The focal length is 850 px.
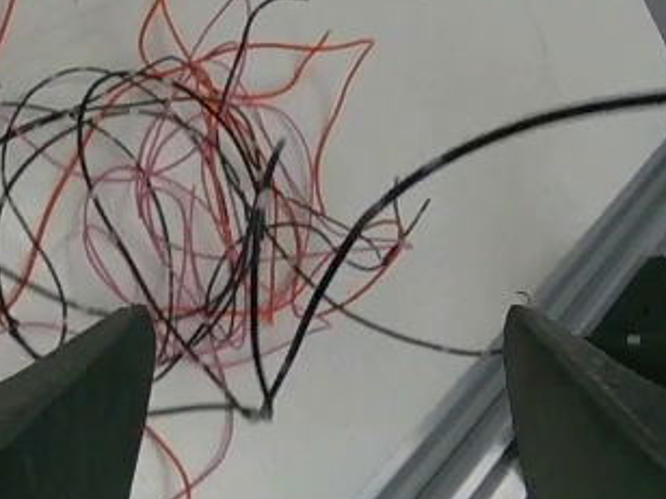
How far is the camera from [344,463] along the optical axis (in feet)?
1.339

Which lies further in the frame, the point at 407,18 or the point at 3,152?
the point at 407,18

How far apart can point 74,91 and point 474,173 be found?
0.243 metres

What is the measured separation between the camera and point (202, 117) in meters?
0.390

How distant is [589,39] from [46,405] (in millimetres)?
567

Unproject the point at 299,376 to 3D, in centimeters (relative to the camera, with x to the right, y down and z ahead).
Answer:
(-1.9, 6.1, 39.9)

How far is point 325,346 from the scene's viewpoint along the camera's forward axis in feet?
1.351

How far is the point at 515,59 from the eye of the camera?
0.541 m

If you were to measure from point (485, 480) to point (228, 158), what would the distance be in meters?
0.225

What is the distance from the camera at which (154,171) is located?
0.370 metres

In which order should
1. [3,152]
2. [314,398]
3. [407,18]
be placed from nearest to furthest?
[3,152], [314,398], [407,18]

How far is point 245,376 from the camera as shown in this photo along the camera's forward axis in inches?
15.04

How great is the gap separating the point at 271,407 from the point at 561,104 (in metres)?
0.305

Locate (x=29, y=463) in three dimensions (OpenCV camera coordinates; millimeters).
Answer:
(-34, 23, 91)

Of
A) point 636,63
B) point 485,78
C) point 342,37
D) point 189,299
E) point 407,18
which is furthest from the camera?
point 636,63

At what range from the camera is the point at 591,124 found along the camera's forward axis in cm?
58.1

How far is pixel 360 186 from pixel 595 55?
25.6 cm

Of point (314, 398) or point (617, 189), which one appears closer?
point (314, 398)

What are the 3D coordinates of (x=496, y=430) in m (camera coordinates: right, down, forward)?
(0.089, 0.102, 0.473)

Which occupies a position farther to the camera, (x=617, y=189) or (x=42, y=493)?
(x=617, y=189)

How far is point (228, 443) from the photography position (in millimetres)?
371

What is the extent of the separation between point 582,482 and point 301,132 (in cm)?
33.6

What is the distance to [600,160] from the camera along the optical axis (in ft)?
1.900
